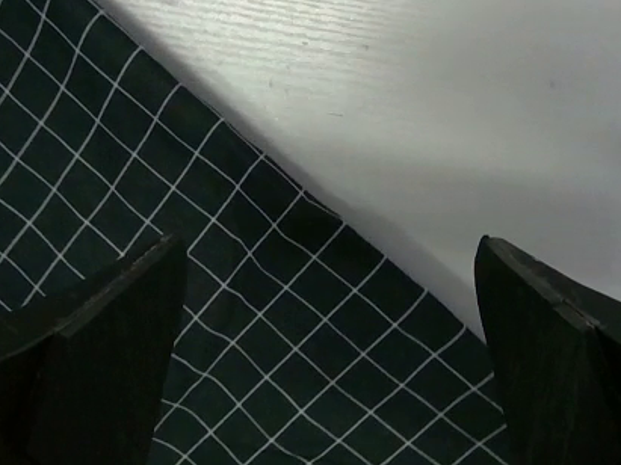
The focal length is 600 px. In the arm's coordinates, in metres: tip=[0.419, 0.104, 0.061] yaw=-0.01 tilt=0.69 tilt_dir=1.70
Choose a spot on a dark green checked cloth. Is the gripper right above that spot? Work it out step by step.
Dark green checked cloth: at (24, 147)
Going straight down, the gripper lands at: (347, 200)
Offset right in the image: about -0.116 m
Offset up in the image: about 0.017 m
Image right, in the arm's axes = (cos(yaw), sin(yaw)) = (cos(-0.01), sin(-0.01)) = (1.000, -0.010)
Image up, in the arm's axes = (-sin(yaw), cos(yaw)) = (0.010, 1.000)
Move = offset right * image right + offset up * image up = -0.116 * (1.000, -0.010) + 0.017 * (0.010, 1.000) = (-0.116, 0.018) m
New position = tip + move = (0.419, 0.104) + (-0.116, 0.018) = (0.303, 0.122) m
Length of the move = sqrt((-0.116)^2 + 0.018^2) = 0.117 m
Lined up (within 0.02 m)? 0.117 >= 0.02, so no
